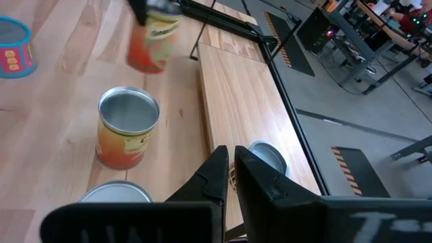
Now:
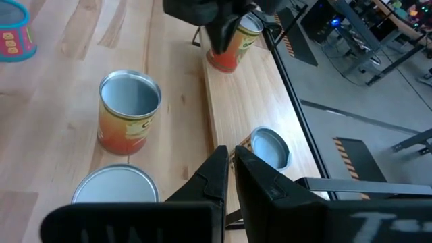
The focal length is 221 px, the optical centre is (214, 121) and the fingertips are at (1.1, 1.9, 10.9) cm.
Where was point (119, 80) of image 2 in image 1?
[118, 96]
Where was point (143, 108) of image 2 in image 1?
[142, 123]
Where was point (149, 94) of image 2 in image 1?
[147, 109]
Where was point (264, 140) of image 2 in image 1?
[262, 154]
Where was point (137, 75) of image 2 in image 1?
[135, 91]
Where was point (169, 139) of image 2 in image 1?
[167, 153]
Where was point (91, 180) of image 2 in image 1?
[90, 197]
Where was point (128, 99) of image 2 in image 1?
[126, 115]
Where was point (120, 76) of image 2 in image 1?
[119, 92]
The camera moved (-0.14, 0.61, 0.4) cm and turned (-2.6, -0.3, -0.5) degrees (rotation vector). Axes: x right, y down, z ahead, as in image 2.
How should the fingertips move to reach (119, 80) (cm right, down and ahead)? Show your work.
Match in image 1: (118, 96)
Lens distortion: small
Corrected for the turn = (118, 96) rotated by (2.6, 0.3, 0.5) degrees = (119, 85)
Parallax in y = 85 - 80 = 5 px, too small to triangulate
Depth by eye ~ 25.6 cm
Right of the camera = (x - centre x) * depth / focal length = (119 - 214) * 25.6 / 221 = -11.0 cm
Down from the camera = (y - centre y) * depth / focal length = (80 - 121) * 25.6 / 221 = -4.7 cm
Offset = (right, down, depth) - fingertips = (-11.0, -4.7, 25.6) - (1.1, 1.9, 10.9) = (-12.1, -6.6, 14.7) cm
Between the fingers? no
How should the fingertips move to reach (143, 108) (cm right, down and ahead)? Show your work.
Match in image 1: (142, 123)
Lens distortion: small
Corrected for the turn = (142, 123) rotated by (2.6, 0.3, 0.5) degrees = (143, 112)
Parallax in y = 112 - 108 = 4 px, too small to triangulate
Depth by eye ~ 25.9 cm
Right of the camera = (x - centre x) * depth / focal length = (143 - 214) * 25.9 / 221 = -8.3 cm
Down from the camera = (y - centre y) * depth / focal length = (108 - 121) * 25.9 / 221 = -1.5 cm
Offset = (right, down, depth) - fingertips = (-8.3, -1.5, 25.9) - (1.1, 1.9, 10.9) = (-9.4, -3.4, 15.0) cm
Between the fingers? no
